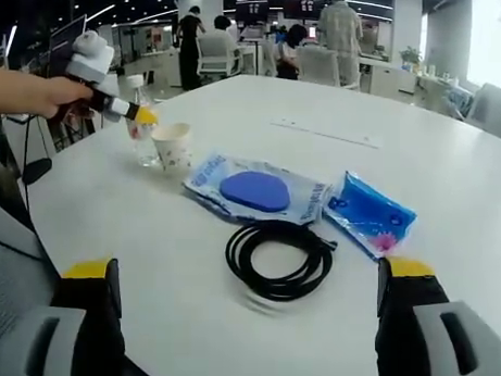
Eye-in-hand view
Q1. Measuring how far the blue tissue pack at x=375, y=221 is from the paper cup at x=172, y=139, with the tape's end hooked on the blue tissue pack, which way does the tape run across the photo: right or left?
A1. left

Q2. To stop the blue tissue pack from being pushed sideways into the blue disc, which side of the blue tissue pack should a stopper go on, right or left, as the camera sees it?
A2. left

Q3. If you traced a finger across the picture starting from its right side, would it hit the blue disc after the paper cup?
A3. no

